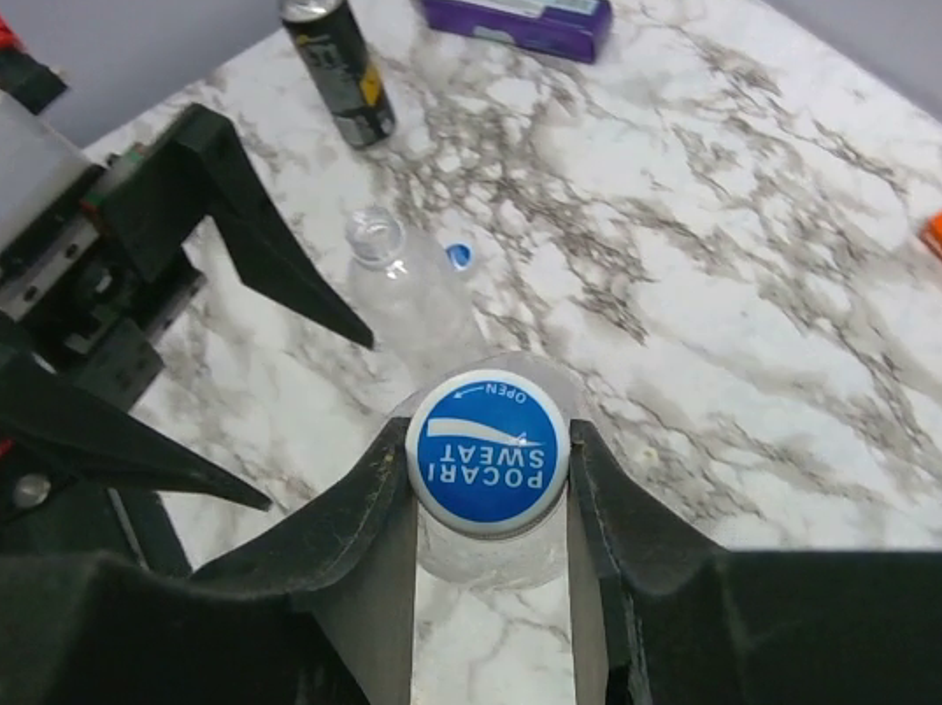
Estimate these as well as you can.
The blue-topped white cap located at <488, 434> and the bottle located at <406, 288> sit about 11 in from each other.
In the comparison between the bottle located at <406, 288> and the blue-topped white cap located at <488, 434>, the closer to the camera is the blue-topped white cap.
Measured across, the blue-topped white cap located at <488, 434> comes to 1 in.
